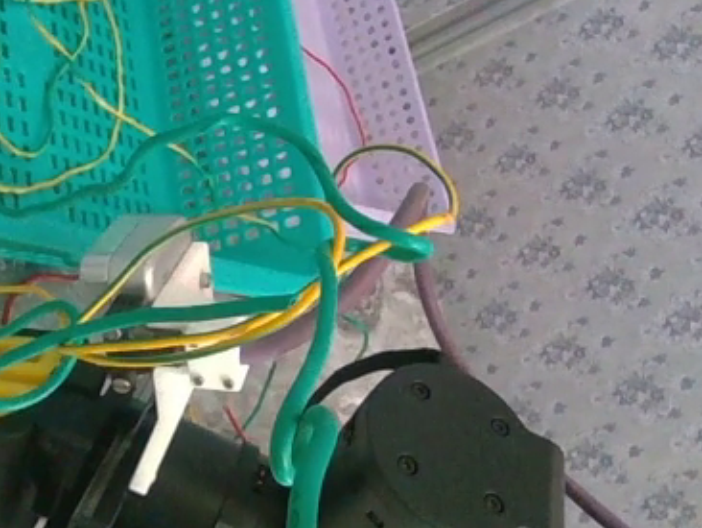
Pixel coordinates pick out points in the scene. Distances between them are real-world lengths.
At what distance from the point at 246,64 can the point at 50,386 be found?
0.311 metres

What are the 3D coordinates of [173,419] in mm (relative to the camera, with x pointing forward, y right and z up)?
(237, -57, -50)

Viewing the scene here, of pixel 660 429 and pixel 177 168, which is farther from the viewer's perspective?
pixel 660 429

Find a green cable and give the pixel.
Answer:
(321, 317)

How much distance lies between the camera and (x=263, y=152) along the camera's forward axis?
475 mm

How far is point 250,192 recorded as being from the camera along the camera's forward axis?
19.35 inches

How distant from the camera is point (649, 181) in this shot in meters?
0.826

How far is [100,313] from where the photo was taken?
8.26 inches

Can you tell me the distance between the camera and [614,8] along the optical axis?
88.0 cm

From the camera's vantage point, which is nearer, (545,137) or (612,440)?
(612,440)

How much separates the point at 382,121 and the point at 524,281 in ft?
0.871

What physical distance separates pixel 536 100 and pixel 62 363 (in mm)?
769

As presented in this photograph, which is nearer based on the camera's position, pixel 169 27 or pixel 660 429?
pixel 169 27

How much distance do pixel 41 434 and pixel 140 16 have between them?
0.370 meters

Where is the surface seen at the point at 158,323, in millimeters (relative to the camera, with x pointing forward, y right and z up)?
(207, -54, -17)

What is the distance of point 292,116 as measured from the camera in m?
0.473

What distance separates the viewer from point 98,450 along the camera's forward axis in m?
0.235

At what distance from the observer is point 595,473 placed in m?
0.797
